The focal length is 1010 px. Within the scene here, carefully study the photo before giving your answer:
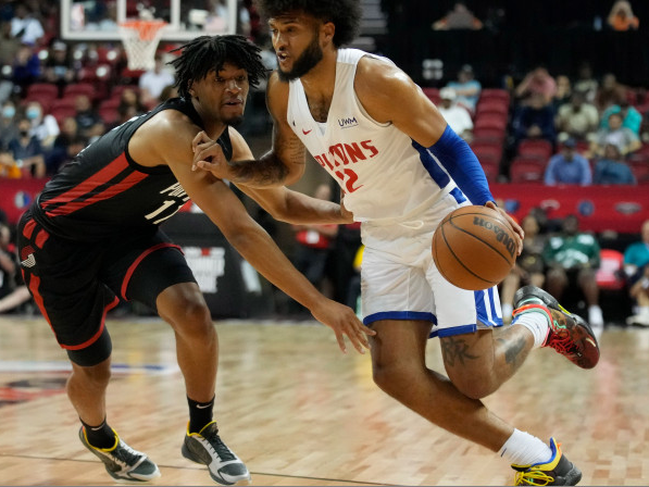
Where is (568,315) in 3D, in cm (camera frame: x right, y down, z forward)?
(113, 34, 470)

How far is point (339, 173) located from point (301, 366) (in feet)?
14.7

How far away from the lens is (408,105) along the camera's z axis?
376 centimetres

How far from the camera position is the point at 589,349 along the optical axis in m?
4.72

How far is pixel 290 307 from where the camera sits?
13.6m

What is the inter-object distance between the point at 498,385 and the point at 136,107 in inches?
459

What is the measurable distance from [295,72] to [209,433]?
63.4 inches

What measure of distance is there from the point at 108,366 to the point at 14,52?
14856mm

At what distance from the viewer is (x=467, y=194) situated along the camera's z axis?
12.5ft

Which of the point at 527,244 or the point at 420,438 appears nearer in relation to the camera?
the point at 420,438

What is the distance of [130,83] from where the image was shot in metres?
17.0

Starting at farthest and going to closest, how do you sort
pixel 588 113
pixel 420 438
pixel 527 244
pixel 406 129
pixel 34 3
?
pixel 34 3, pixel 588 113, pixel 527 244, pixel 420 438, pixel 406 129

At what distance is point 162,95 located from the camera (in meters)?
11.7

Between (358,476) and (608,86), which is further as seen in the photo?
(608,86)

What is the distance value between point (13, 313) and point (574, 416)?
9307 mm

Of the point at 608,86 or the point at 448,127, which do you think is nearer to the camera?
the point at 448,127

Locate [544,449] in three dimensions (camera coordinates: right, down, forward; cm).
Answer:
(85, 80, 393)

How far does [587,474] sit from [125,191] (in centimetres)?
237

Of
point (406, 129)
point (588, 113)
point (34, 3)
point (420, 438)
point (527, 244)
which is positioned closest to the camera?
point (406, 129)

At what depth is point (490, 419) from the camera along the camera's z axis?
3.89 m

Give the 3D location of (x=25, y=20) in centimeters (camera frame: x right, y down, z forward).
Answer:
(-550, -411, 1850)

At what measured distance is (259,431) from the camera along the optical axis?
216 inches

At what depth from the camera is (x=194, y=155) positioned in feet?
12.7
